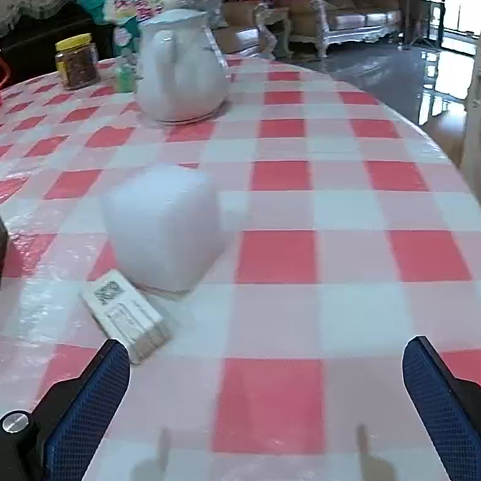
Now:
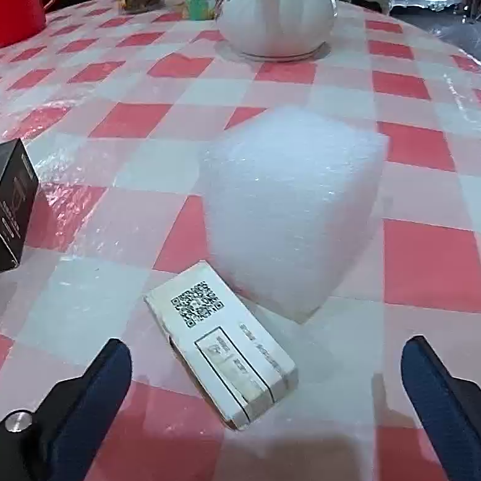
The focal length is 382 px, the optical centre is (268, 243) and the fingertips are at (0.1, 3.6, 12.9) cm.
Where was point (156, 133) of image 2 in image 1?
[91, 192]
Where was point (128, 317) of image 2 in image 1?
[72, 309]
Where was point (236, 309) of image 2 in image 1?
[131, 293]
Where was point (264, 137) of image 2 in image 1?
[134, 187]
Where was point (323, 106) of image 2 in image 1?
[212, 156]
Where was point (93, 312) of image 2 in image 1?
[50, 310]
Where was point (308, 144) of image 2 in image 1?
[157, 187]
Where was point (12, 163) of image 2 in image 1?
out of view
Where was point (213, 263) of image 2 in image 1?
[120, 270]
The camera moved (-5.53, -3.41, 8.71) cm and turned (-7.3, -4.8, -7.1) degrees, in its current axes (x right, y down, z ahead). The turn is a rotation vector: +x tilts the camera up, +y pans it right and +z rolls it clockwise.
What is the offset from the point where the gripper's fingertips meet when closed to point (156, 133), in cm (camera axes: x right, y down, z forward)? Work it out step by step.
Same point in image 1: (91, 192)
Lens distortion: too large to triangulate
Estimated depth ≈ 27.3 cm
Right of the camera ≈ -8.5 cm
Down from the camera ≈ -8.4 cm
Offset = (right, down, depth) - fingertips = (-8.5, -8.4, 27.3) - (0.1, 3.6, 12.9) = (-8.6, -12.0, 14.4) cm
Between the fingers? no
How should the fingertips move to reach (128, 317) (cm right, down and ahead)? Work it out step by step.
Same point in image 1: (72, 309)
Lens distortion: noticeable, but triangulation still works here
Without the rotation = (72, 309) rotated by (7.3, 4.8, 7.1) degrees = (109, 237)
Disparity in y = 237 - 317 = -80 px
Pixels from centre = 237 - 243 = -6 px
Depth = (focal length * move down - pixels from centre * move ahead) / disparity = (382 * (-3.41) - (-6) * 8.71) / (-80) = (-1302.62 - (-52.26)) / (-80) = -1250.36 / (-80) = 15.6 cm
Right of the camera ≈ -6.1 cm
Down from the camera ≈ 3.2 cm
Offset = (right, down, depth) - fingertips = (-6.1, 3.2, 15.6) - (0.1, 3.6, 12.9) = (-6.2, -0.4, 2.7) cm
Between the fingers? no
